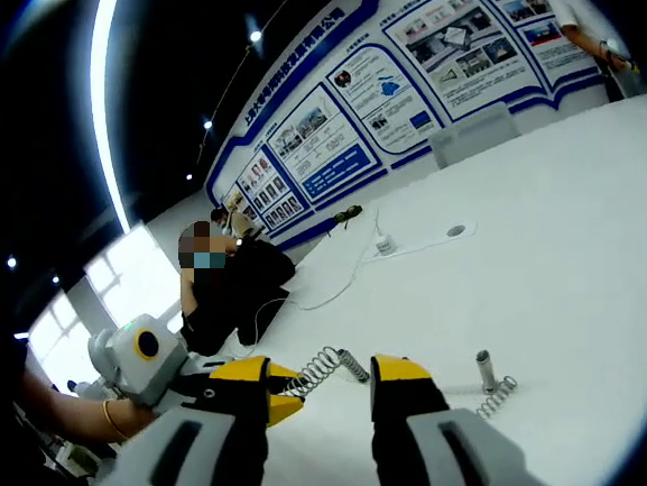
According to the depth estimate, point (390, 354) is 1 ft from the camera.
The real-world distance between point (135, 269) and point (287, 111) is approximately 13 ft.
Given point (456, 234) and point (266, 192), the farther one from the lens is point (266, 192).
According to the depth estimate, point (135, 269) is 11 ft from the camera.
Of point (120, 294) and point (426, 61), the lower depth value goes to point (426, 61).
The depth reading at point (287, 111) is 8 ft.
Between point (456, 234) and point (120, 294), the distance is 16 ft.
